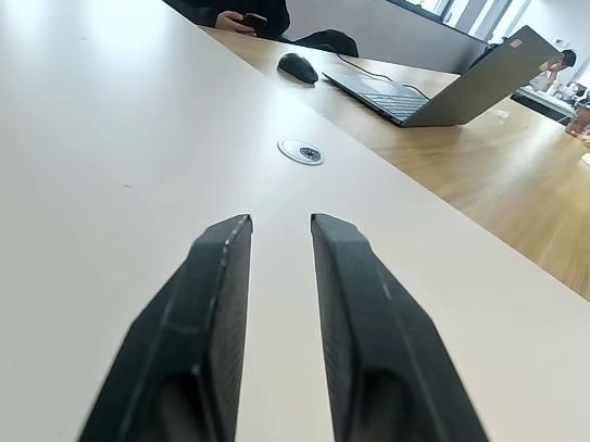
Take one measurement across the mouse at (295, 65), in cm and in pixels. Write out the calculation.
True span ~ 8.4 cm
Edge pixels: (282, 58), (317, 78)
Span in the image = sqrt((317 - 282)**2 + (78 - 58)**2) = 40 px
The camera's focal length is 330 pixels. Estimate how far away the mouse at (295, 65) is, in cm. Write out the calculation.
Depth = focal length * true span / span in the image = 330 * 8.4 / 40 = 69.3 cm
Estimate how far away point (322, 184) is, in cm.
32.7
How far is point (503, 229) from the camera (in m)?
0.382
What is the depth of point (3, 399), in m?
0.124
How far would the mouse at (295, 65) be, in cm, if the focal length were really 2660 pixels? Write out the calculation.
Depth = focal length * true span / span in the image = 2660 * 8.4 / 40 = 558.6 cm
